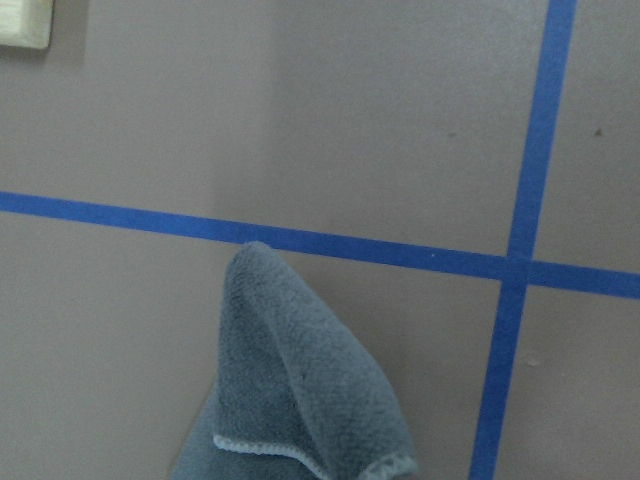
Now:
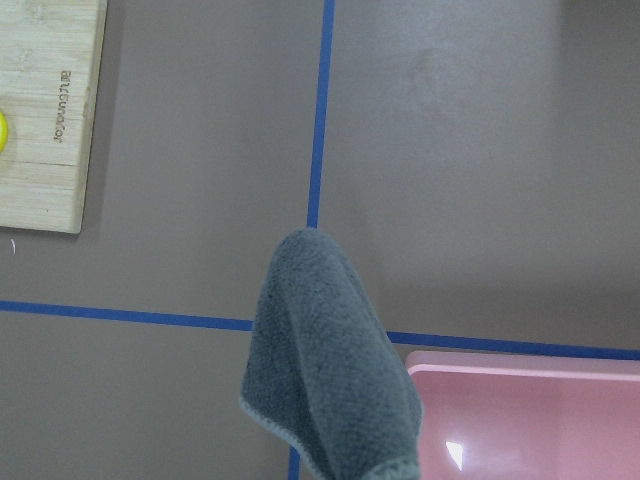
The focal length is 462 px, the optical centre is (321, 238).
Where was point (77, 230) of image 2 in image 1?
[41, 40]
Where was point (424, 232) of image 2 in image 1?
out of view
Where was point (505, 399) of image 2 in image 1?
out of view
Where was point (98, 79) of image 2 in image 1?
out of view
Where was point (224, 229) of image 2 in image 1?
[343, 35]
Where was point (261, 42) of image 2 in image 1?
out of view
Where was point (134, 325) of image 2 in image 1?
[152, 238]
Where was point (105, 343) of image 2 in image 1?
[98, 270]
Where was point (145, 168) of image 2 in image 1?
out of view
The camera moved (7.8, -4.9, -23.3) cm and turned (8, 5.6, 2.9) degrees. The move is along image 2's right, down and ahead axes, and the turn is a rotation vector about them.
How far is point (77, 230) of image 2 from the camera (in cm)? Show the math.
In image 1: (41, 40)
Lens distortion: small
Corrected for the turn = (41, 40) rotated by (-8, -5.6, -2.9) degrees = (-18, 118)
Shift in y = 118 - 230 = -112 px
Pixels from centre = 118 - 238 = -120 px
Depth = (focal length * move down - pixels from centre * move ahead) / shift = (462 * (-4.9) - (-120) * (-23.3)) / (-112) = (-2263.8 - 2796) / (-112) = -5059.8 / (-112) = 45.2 cm
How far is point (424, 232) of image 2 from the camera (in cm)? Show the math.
In image 1: out of view, so can't triangulate
Estimated depth ≈ 41.6 cm
